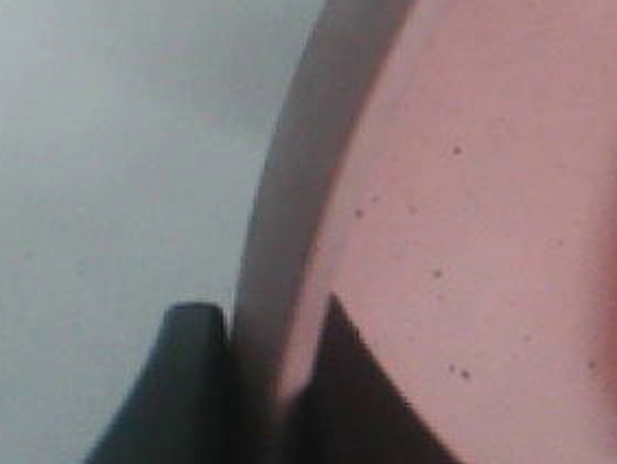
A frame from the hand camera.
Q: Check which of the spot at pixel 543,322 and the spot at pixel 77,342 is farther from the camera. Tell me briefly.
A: Farther: the spot at pixel 77,342
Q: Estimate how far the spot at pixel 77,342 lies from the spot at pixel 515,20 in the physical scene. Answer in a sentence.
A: I'd say 0.205 meters.
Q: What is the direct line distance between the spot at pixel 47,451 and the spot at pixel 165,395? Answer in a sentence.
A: It comes to 0.228 meters.
